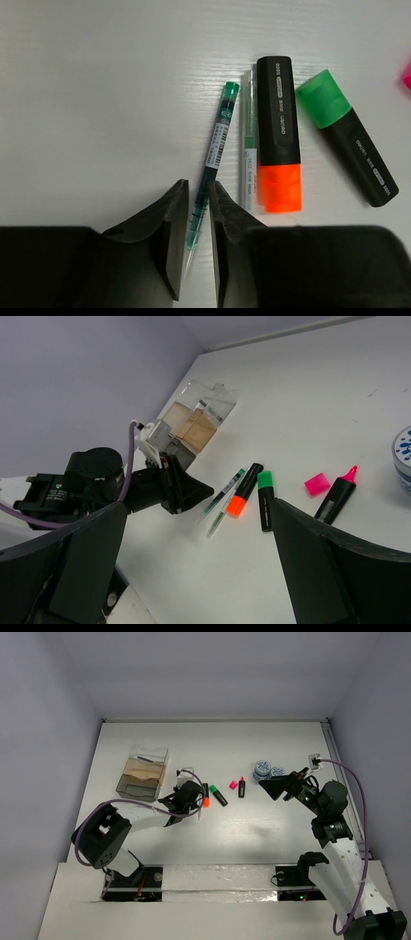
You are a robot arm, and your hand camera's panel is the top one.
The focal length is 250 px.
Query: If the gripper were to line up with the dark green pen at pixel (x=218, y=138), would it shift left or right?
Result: Right.
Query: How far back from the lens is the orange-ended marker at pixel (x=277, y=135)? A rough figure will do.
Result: 6 inches.
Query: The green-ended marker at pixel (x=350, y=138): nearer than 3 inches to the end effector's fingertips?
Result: No.
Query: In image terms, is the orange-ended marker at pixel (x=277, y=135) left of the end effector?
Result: No.
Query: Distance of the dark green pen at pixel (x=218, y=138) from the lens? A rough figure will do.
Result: 7 inches.
